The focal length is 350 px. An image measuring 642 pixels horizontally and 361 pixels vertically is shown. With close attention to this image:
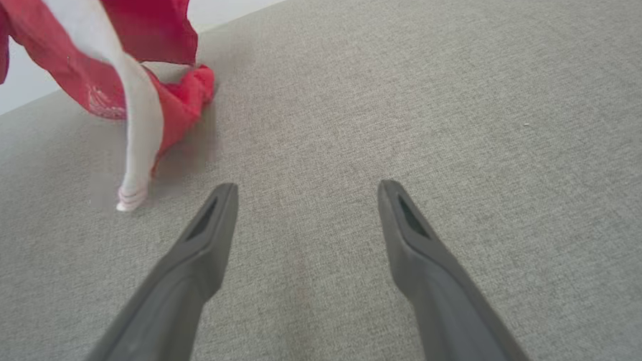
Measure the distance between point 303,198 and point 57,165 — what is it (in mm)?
210

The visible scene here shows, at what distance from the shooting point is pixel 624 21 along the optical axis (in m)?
0.21

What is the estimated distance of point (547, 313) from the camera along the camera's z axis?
12.8 cm

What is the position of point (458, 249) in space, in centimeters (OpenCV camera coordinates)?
(5.9, 2.9, 14.9)

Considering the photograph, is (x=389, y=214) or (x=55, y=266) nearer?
(x=389, y=214)

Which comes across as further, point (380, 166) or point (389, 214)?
point (380, 166)

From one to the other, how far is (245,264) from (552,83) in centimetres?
19.0

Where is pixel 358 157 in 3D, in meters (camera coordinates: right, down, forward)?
(0.020, -0.013, 0.191)

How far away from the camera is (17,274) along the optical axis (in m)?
0.20

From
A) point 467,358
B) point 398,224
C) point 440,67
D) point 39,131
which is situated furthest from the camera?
point 39,131

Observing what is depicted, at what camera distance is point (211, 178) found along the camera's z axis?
0.21 metres

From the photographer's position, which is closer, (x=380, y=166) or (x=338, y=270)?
(x=338, y=270)

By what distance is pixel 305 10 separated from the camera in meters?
0.35

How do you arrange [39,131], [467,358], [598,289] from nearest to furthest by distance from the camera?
[467,358]
[598,289]
[39,131]

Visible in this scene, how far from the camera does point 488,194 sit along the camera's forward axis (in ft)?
0.53

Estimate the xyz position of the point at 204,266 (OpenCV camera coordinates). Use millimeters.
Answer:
(-28, 20, 82)

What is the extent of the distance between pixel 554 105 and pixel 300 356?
175 millimetres

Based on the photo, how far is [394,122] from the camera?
20.0 centimetres

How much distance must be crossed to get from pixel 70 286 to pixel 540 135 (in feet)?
0.85

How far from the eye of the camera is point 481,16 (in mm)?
251

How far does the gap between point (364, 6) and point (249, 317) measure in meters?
0.28

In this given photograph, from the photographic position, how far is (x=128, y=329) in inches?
2.44

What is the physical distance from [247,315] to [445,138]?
0.13 meters
